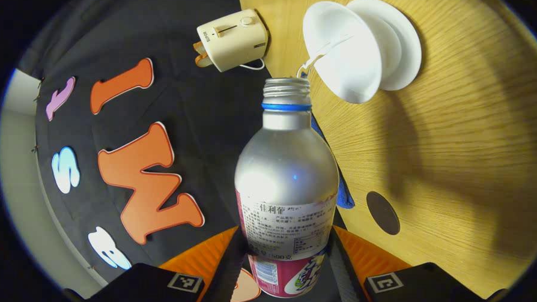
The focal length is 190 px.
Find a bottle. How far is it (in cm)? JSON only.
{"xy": [286, 174], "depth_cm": 8.9}
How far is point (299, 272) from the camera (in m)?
0.11
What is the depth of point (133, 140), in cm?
49.5
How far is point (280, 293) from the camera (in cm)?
11.5
